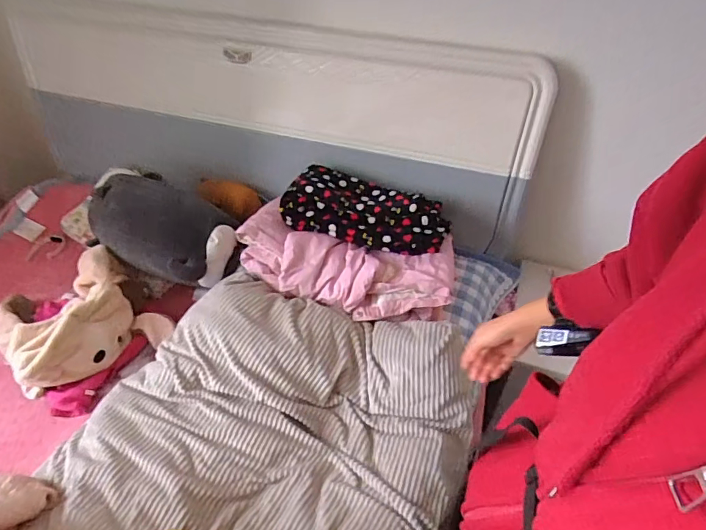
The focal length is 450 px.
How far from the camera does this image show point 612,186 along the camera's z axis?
1252 mm

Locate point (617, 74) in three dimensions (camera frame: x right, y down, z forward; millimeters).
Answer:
(624, -447, 1069)

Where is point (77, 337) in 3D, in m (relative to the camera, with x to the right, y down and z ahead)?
(-0.592, 0.155, 0.974)

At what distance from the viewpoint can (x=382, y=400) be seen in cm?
92.0

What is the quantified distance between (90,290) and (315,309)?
513 mm

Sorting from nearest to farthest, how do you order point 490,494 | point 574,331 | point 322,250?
point 490,494, point 574,331, point 322,250

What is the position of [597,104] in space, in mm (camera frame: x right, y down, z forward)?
(597, -392, 1109)

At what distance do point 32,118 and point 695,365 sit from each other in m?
1.67

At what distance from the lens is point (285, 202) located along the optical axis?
1.07 m

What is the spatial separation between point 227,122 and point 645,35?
1.02 meters

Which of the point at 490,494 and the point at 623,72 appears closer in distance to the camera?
the point at 490,494

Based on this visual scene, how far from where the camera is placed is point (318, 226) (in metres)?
1.07

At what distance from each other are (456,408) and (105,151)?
1350 millimetres

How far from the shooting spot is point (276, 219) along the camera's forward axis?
109.7 cm

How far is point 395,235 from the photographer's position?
103.6 cm

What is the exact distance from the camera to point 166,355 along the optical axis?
0.93m

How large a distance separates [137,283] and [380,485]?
2.503 ft

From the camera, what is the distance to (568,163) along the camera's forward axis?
1.18 metres

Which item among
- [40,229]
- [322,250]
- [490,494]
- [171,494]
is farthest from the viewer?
[40,229]

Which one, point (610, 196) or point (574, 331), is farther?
point (610, 196)

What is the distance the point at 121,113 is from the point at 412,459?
122.2cm

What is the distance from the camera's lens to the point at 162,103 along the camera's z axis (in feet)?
4.02

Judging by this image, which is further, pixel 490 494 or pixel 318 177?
pixel 318 177
